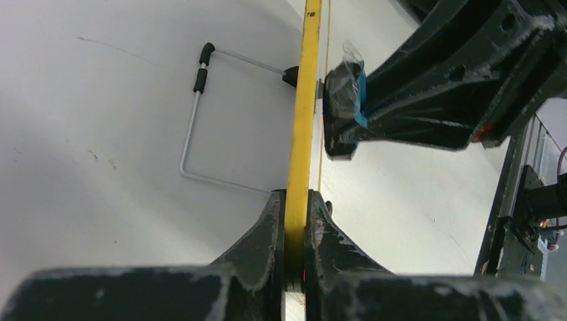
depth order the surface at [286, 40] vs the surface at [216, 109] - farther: The surface at [286, 40].
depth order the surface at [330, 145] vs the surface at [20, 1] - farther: The surface at [20, 1].
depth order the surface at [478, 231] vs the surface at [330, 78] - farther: The surface at [478, 231].
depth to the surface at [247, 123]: 397 mm.
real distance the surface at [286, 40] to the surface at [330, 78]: 296 mm.
